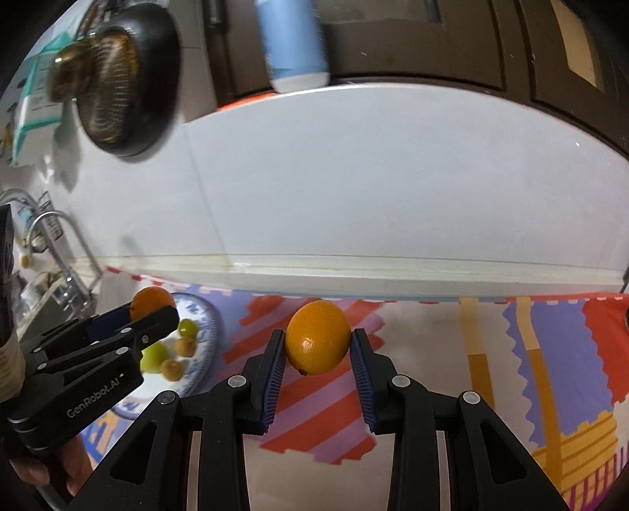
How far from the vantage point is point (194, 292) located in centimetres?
34.7

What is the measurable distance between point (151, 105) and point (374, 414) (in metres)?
0.32

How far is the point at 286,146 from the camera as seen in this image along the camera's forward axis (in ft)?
0.70

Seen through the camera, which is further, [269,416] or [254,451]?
[254,451]

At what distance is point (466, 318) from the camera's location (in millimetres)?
250

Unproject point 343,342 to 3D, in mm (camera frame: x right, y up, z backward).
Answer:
(12, -34, -109)

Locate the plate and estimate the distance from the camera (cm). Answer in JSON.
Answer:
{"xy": [208, 326], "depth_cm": 28.9}

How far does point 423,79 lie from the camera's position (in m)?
0.19

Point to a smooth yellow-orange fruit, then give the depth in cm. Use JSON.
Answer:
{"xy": [317, 342], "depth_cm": 10.4}

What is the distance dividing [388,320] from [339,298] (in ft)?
0.22

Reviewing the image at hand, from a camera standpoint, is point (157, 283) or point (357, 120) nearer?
point (357, 120)

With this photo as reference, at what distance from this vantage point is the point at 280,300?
31.8cm

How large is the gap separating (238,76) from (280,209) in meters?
0.19

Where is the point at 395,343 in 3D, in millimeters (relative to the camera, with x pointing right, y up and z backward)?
(85, -80, -250)

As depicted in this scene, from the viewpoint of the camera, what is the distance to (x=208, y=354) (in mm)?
253

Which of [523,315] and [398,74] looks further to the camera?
[523,315]

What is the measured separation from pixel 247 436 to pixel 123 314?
6.16 inches

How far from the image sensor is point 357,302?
29.2 cm

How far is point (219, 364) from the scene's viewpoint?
0.26 meters
